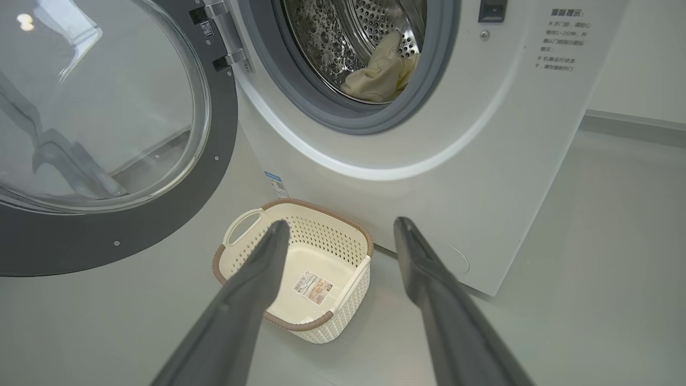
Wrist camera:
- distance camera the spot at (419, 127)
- 35.1 cm
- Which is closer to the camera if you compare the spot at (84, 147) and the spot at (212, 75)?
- the spot at (84, 147)
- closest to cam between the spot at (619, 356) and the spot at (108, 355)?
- the spot at (619, 356)
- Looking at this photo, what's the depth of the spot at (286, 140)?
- 53.2 cm
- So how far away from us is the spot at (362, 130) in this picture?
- 41.5 cm
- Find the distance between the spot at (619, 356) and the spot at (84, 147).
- 86.3 cm
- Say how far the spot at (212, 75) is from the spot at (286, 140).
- 16.8 cm
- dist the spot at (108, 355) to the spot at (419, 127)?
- 77.6 cm
